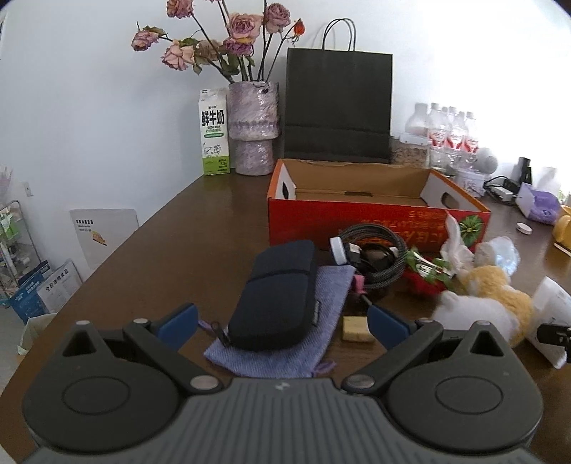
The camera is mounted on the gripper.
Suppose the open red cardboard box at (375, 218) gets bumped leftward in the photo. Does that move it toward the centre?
yes
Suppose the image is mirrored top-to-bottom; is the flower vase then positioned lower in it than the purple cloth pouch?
yes
